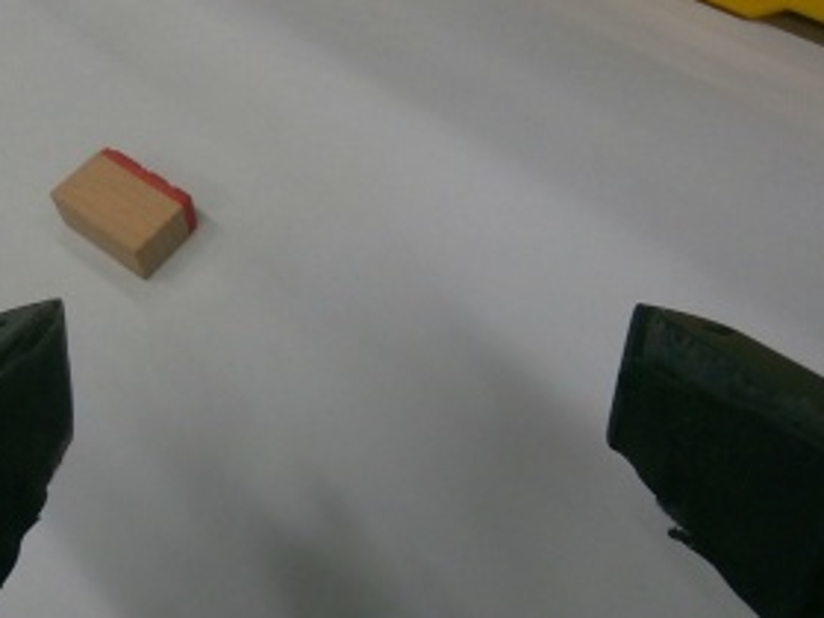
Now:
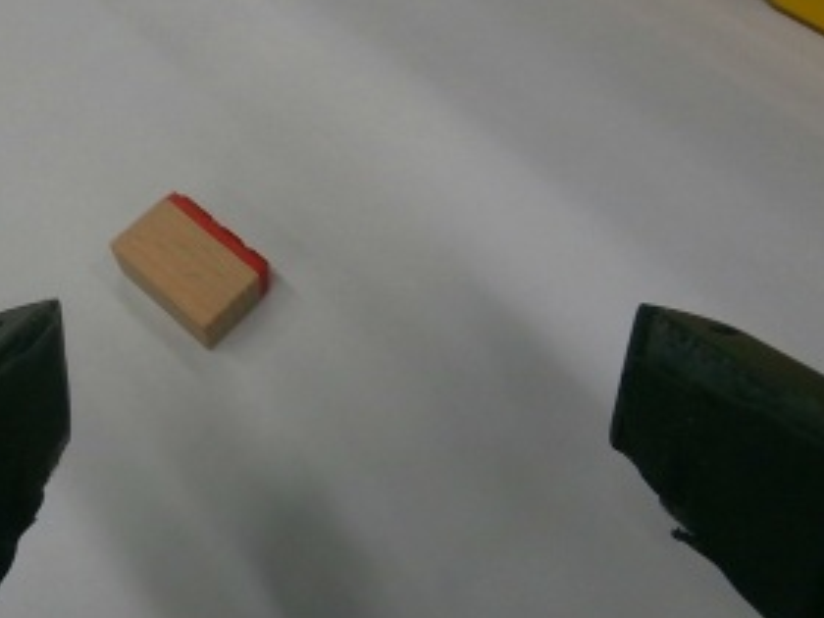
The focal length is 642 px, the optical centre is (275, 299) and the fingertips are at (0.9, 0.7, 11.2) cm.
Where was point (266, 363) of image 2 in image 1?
[201, 289]
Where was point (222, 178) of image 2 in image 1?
[151, 139]
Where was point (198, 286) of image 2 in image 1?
[129, 220]
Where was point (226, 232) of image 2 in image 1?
[153, 176]
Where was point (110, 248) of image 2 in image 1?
[50, 197]
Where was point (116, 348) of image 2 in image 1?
[61, 286]
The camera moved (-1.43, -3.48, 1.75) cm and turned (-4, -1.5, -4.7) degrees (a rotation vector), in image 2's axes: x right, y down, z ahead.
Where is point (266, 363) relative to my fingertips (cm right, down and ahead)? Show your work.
In image 1: (201, 289)
Lens distortion: small
Corrected for the turn = (201, 289) rotated by (4, 1.5, 4.7) degrees = (221, 239)
Shift in y = 239 - 363 = -124 px
Pixels from centre = 239 - 299 = -60 px
Depth = (focal length * move down - pixels from centre * move ahead) / shift = (642 * (-3.48) - (-60) * 1.75) / (-124) = (-2234.16 - (-105)) / (-124) = -2129.16 / (-124) = 17.2 cm
Right of the camera = (x - centre x) * depth / focal length = (266 - 275) * 17.2 / 642 = -0.2 cm
Down from the camera = (y - centre y) * depth / focal length = (363 - 299) * 17.2 / 642 = 1.7 cm
Offset = (right, down, depth) - fingertips = (-0.2, 1.7, 17.2) - (0.9, 0.7, 11.2) = (-1.1, 1.0, 6.0) cm
Between the fingers? no
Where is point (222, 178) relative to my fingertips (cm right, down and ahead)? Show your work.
In image 1: (151, 139)
Lens distortion: small
Corrected for the turn = (151, 139) rotated by (4, 1.5, 4.7) degrees = (182, 82)
Shift in y = 82 - 178 = -96 px
Pixels from centre = 82 - 299 = -217 px
Depth = (focal length * move down - pixels from centre * move ahead) / shift = (642 * (-3.48) - (-217) * 1.75) / (-96) = (-2234.16 - (-379.75)) / (-96) = -1854.41 / (-96) = 19.3 cm
Right of the camera = (x - centre x) * depth / focal length = (222 - 275) * 19.3 / 642 = -1.6 cm
Down from the camera = (y - centre y) * depth / focal length = (178 - 299) * 19.3 / 642 = -3.6 cm
Offset = (right, down, depth) - fingertips = (-1.6, -3.6, 19.3) - (0.9, 0.7, 11.2) = (-2.5, -4.3, 8.1) cm
Between the fingers? no
